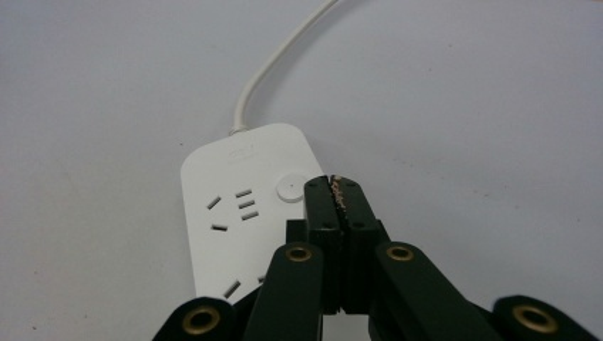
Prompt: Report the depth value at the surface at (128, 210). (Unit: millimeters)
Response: 183

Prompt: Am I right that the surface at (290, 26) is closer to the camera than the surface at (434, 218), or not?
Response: no

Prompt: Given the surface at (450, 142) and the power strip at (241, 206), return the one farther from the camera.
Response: surface at (450, 142)

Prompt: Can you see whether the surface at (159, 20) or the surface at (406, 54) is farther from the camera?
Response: surface at (159, 20)

